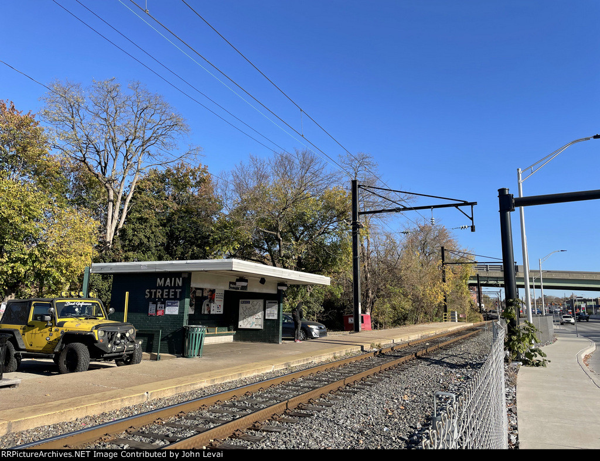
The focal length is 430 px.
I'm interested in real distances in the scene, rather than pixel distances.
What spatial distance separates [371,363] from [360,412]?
635cm

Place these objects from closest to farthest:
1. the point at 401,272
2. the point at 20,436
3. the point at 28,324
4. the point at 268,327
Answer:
1. the point at 20,436
2. the point at 28,324
3. the point at 268,327
4. the point at 401,272

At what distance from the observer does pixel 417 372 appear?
39.3 feet

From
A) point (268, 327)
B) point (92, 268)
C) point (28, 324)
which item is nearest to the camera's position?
point (28, 324)

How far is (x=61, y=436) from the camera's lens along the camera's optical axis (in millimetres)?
5453

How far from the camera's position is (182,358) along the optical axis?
13023 mm

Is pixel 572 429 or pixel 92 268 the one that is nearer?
pixel 572 429

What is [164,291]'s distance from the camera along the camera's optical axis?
14414 mm

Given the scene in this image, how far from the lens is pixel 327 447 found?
217 inches

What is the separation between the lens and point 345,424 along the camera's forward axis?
667 centimetres

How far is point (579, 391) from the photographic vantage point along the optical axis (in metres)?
9.87

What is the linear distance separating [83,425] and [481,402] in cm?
562

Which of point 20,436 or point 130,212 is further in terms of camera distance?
point 130,212

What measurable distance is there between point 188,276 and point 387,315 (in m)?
27.8

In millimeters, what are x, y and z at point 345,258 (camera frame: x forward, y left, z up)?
(31031, -3317, -2049)

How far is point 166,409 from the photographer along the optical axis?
682cm

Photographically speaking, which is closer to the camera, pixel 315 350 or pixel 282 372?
pixel 282 372

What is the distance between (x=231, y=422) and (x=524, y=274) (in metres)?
19.4

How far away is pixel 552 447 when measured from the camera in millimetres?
5852

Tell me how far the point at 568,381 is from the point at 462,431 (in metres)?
10.4

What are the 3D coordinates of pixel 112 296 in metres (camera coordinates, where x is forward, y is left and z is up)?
(15.20, 6.61, -2.35)

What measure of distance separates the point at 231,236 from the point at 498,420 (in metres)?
26.5

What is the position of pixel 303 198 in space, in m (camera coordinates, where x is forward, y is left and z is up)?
(29.77, -0.22, 2.21)
